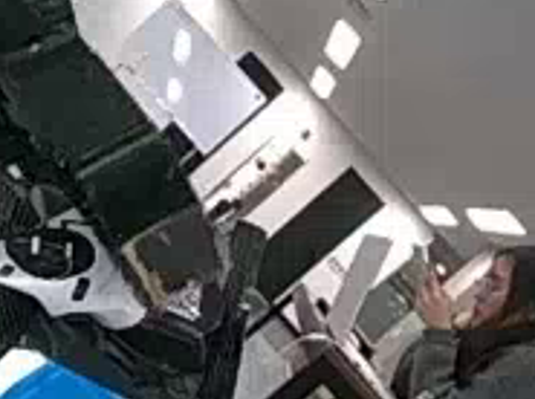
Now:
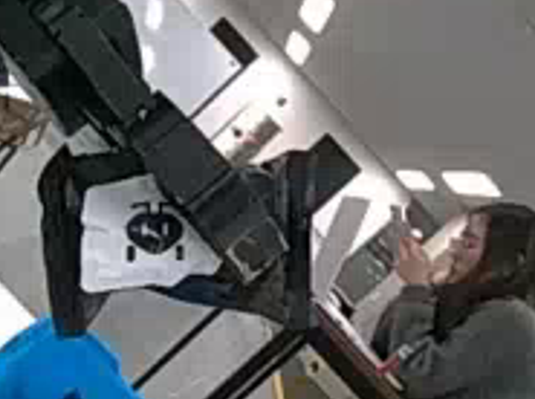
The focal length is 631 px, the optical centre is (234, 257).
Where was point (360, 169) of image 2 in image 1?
[383, 203]
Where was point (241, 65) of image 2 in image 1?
[266, 98]
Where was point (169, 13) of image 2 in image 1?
[196, 46]
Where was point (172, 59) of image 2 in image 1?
[199, 92]
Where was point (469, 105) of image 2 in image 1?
[495, 143]
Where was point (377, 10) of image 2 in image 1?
[402, 47]
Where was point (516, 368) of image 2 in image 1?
out of view
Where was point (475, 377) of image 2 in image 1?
out of view
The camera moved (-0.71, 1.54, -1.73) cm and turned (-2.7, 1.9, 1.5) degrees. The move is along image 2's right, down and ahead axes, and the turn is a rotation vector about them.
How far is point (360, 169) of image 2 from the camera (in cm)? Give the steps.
Same point in image 1: (383, 203)
Lens distortion: small
Without the rotation = (383, 203) rotated by (2.7, -1.9, -1.5) degrees = (360, 170)
Parallax in y = 170 - 169 = 1 px, too small to triangulate
Depth ≈ 684.1 cm
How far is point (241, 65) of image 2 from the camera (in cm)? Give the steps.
Same point in image 1: (266, 98)
Lens distortion: small
Without the rotation = (266, 98) rotated by (2.7, -1.9, -1.5) degrees = (241, 66)
Parallax in y = 66 - 65 = 1 px, too small to triangulate
Depth ≈ 649.2 cm
